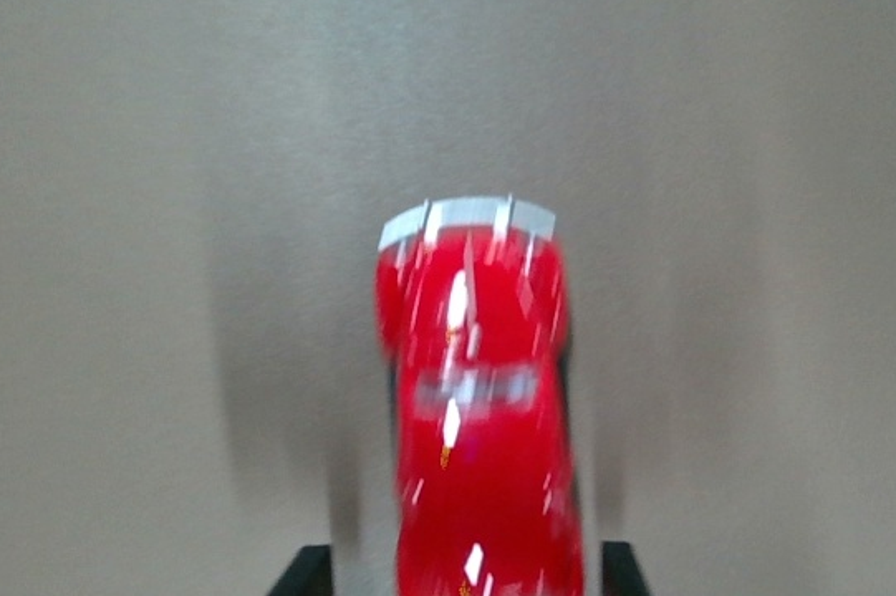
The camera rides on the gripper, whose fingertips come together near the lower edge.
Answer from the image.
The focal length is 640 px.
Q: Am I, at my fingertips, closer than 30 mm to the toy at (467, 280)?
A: nope
